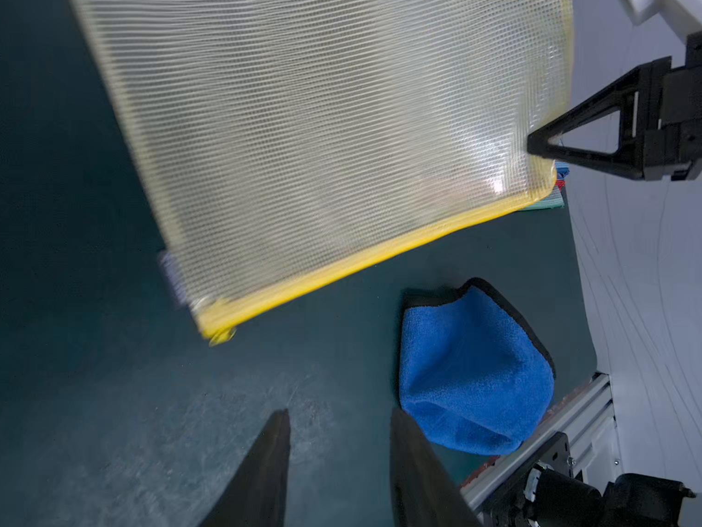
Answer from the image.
Find the distance between point 291,78 and the camera. Report lengths in centimetres. Leave out the unit.
17.3
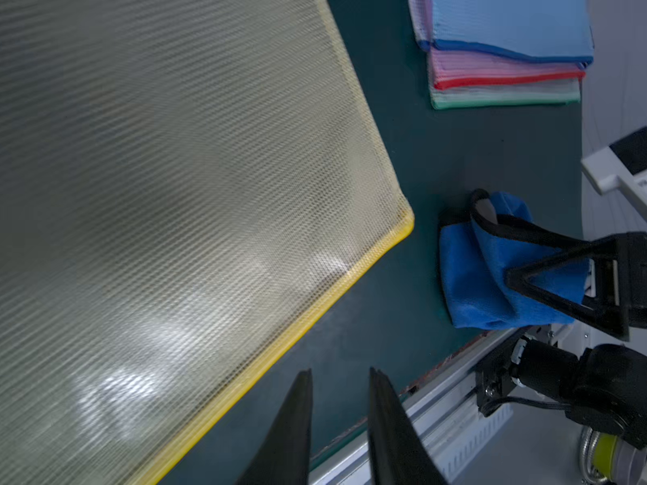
Find the distance between point 192,103 and the camera. Report lengths in centimetres. Leave out the unit.
16.5
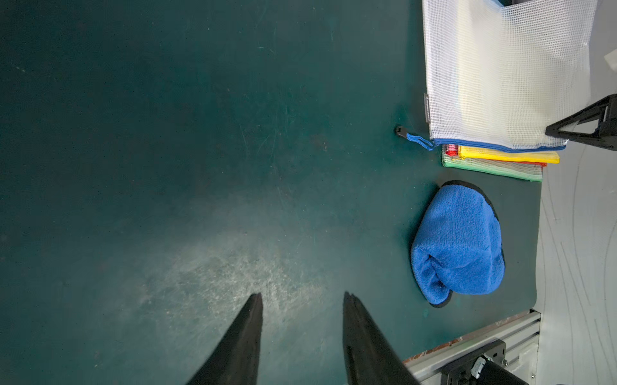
Find the distance between point 353,31 and the camera. Report lengths in centimetres. Leave out the unit.
23.7
